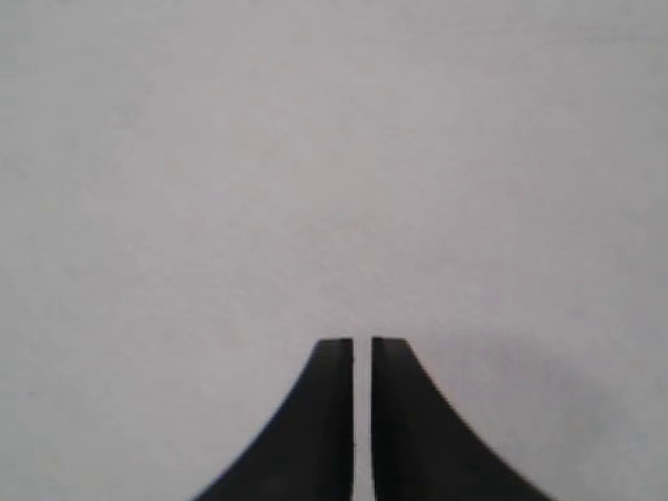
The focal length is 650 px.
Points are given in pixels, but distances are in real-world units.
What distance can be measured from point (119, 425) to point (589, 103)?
217 millimetres

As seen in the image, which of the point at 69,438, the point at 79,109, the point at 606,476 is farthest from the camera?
the point at 79,109

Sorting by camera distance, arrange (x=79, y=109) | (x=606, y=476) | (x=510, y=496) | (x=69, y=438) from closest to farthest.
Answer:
(x=510, y=496) < (x=606, y=476) < (x=69, y=438) < (x=79, y=109)

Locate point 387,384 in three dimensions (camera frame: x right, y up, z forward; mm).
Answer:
(8, -20, 98)

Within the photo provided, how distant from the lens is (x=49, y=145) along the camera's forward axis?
0.957 feet

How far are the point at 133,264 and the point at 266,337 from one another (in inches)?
2.47

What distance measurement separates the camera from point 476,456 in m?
0.079

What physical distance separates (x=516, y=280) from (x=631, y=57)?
0.124 meters

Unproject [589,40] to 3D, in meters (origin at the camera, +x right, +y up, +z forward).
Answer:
(0.114, 0.094, 0.283)

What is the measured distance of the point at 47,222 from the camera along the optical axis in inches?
10.53

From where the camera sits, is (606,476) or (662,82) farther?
(662,82)

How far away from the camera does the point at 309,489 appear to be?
7.2cm

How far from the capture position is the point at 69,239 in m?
0.262

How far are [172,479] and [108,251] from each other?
94mm

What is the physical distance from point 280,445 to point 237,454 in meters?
0.137

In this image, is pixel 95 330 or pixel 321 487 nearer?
pixel 321 487

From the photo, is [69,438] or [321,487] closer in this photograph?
[321,487]

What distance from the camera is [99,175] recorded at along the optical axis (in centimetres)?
28.0

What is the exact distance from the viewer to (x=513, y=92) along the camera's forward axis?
277 millimetres

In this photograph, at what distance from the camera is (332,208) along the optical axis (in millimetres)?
260

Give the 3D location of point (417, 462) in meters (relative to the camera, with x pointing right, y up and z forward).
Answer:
(0.010, -0.025, 0.078)

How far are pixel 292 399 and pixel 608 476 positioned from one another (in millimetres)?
137

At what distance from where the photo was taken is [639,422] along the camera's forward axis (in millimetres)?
199
